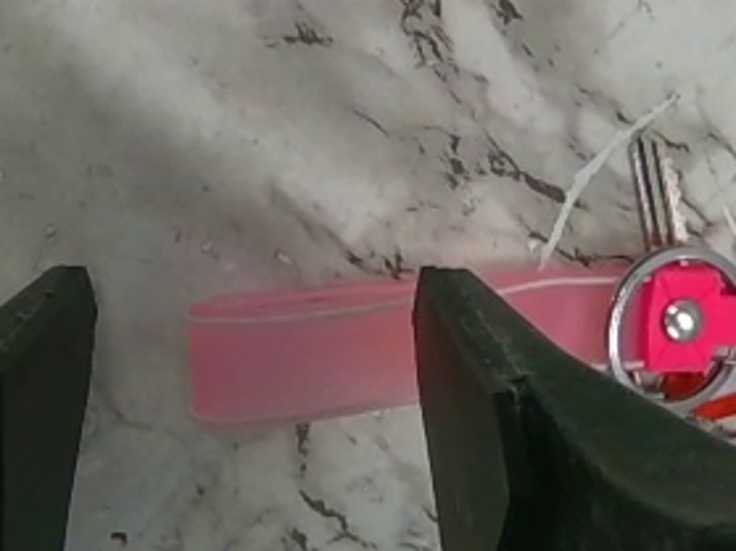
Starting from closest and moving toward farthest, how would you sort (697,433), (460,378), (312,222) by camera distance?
(697,433) < (460,378) < (312,222)

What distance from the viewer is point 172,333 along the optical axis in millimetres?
167

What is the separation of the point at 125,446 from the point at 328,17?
0.251 feet

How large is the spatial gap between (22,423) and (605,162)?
11.8 cm

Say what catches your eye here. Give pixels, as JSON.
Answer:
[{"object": "thin metal ring", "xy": [626, 344]}]

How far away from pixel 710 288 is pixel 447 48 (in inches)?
2.52

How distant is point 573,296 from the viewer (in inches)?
7.33

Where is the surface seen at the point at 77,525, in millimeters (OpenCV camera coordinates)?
(-46, 40, 168)

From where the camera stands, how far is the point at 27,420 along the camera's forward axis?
0.108 meters

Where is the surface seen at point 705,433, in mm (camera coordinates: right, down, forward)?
(28, 13, 91)

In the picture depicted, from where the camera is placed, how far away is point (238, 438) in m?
0.174

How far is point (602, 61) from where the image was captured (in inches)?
7.26

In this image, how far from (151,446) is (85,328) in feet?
0.118

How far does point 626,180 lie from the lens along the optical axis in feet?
0.624

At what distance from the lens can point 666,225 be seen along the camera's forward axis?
0.194 metres

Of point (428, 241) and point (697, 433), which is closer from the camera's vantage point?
point (697, 433)

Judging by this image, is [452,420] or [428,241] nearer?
[452,420]

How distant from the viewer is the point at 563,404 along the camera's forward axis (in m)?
0.095
